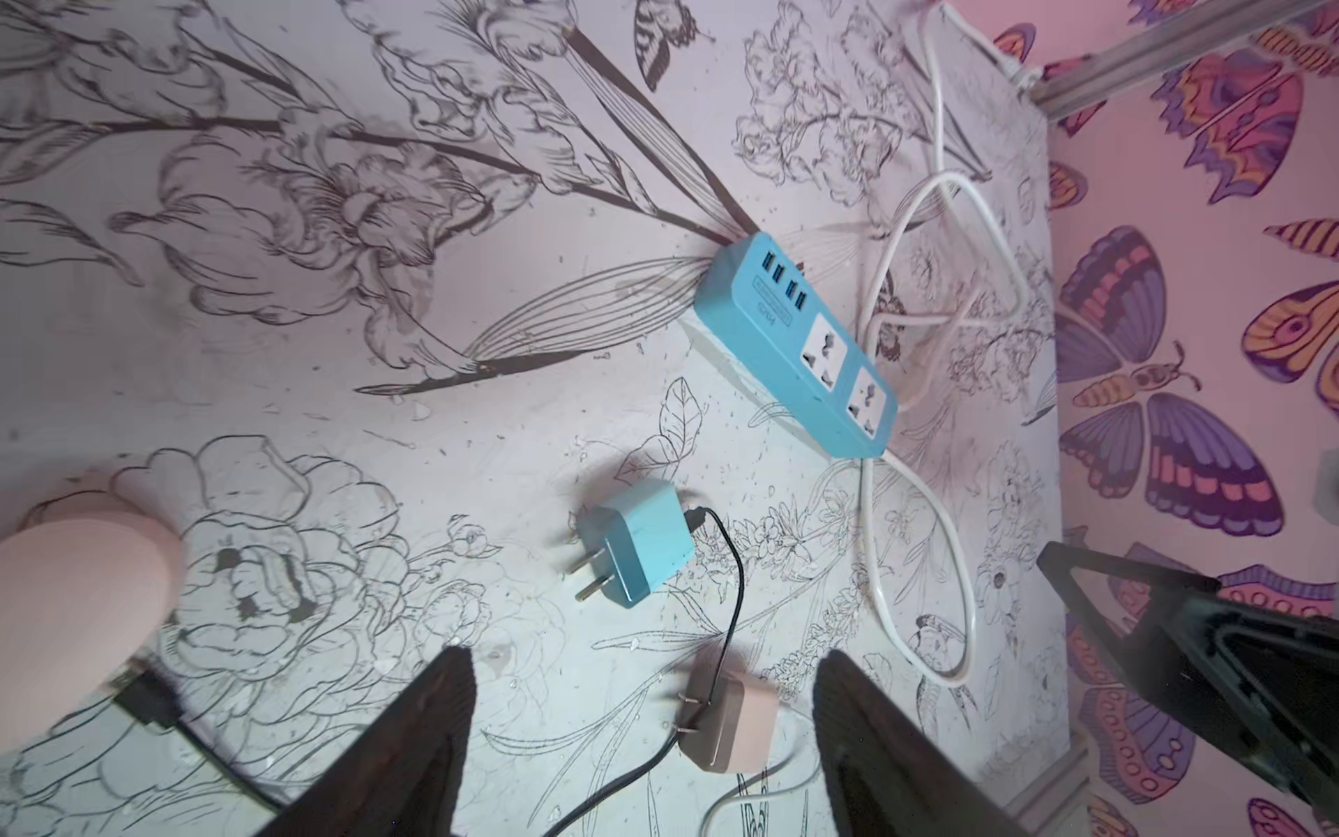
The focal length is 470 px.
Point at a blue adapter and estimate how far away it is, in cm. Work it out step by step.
Location: (637, 544)
Endpoints: (590, 565), (686, 520)
Span in the image = sqrt((686 - 590)^2 + (565 - 520)^2) = 106 px
True span ≈ 5.0 cm
Depth = focal length * true span / span in the image = 470 * 5.0 / 106 = 22.2 cm
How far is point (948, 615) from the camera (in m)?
0.407
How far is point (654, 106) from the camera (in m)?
0.261
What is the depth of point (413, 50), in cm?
19.6
